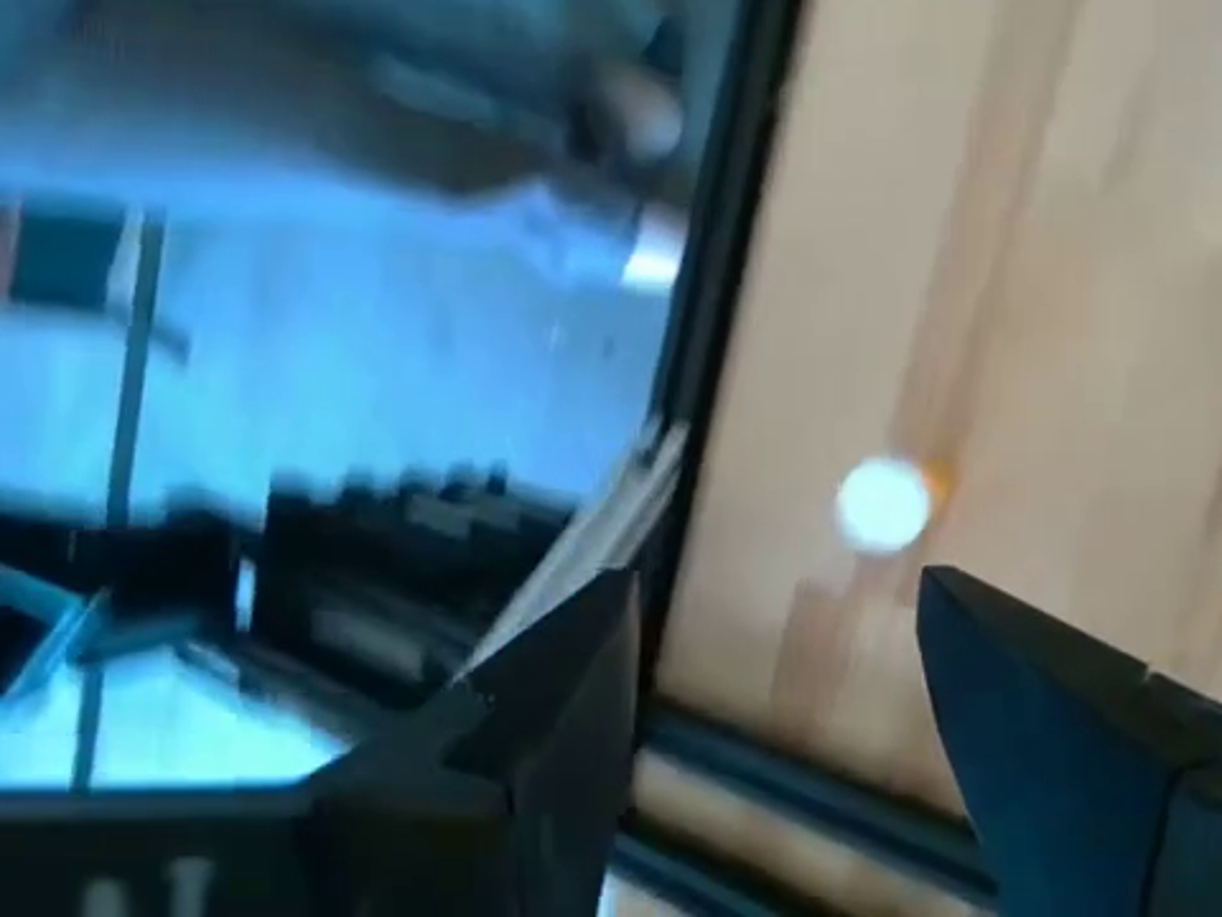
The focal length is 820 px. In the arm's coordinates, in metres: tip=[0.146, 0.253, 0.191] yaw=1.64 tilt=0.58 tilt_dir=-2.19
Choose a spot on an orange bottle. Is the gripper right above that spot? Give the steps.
Orange bottle: at (884, 500)
Spot straight below the gripper: (1003, 502)
Gap right in the picture ≈ -0.026 m
Gap up in the picture ≈ 0.004 m
Picture right, in the arm's axes = (cos(yaw), sin(yaw)) = (cos(1.64), sin(1.64)) = (-0.069, 0.998)
Picture up, in the arm's axes = (-sin(yaw), cos(yaw)) = (-0.998, -0.069)
Move = gap right × picture right + gap up × picture up = -0.026 × (-0.069, 0.998) + 0.004 × (-0.998, -0.069) = (-0.002, -0.026) m
Goal = tip + move = (0.146, 0.253) + (-0.002, -0.026) = (0.144, 0.227) m
Distance to move = √((-0.002)² + (-0.026)²) = 0.026 m
Lined up (within 0.02 m)? 0.026 ≥ 0.02, so no
